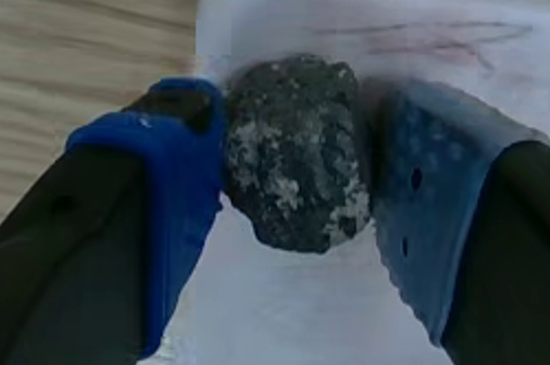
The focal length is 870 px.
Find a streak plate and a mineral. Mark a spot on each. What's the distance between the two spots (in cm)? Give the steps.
Streak plate: at (537, 78), depth ~ 11.9 cm
Mineral: at (298, 137), depth ~ 12.7 cm
Gap in the image plane ~ 3.3 cm
Depth gap = 12.7 - 11.9 = 0.8 cm
Straight-line distance = sqrt(gap in the image plane**2 + depth gap**2) = sqrt(3.3**2 + 0.8**2) = 3.4 cm
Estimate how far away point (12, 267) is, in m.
0.088
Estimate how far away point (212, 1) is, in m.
0.122
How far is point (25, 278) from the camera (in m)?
0.086
